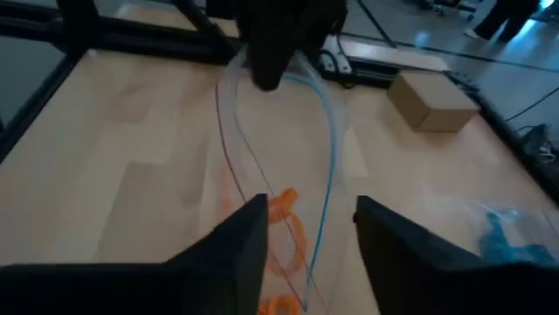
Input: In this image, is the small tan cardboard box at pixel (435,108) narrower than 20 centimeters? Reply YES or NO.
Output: YES
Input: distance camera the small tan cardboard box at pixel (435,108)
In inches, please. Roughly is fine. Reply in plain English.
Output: The small tan cardboard box at pixel (435,108) sits 18 inches from the camera.
